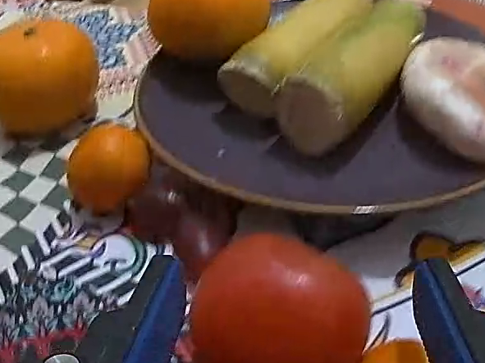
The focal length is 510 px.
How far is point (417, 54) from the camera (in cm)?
24.1
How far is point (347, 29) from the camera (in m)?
0.236
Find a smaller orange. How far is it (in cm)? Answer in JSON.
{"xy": [112, 159], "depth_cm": 18.7}
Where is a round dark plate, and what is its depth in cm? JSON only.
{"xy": [390, 166], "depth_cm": 20.9}
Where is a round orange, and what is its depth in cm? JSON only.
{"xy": [203, 11], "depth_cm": 23.4}
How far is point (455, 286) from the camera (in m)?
0.102
